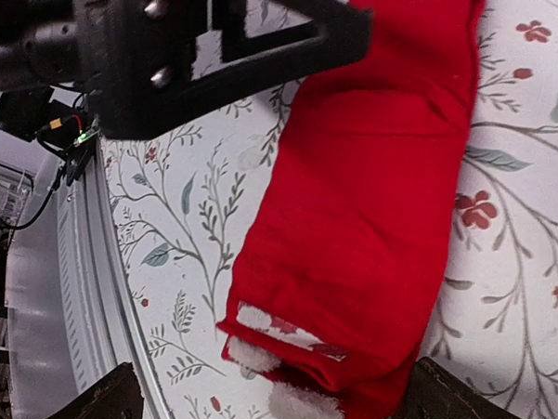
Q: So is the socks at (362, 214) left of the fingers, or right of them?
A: Right, as far as I can tell.
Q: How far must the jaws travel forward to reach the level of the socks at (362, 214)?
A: 4.8 centimeters.
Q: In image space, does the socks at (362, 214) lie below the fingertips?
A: No.
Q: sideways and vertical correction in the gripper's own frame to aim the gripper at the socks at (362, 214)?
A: Shift 3.5 centimeters to the right and 3.8 centimeters up.
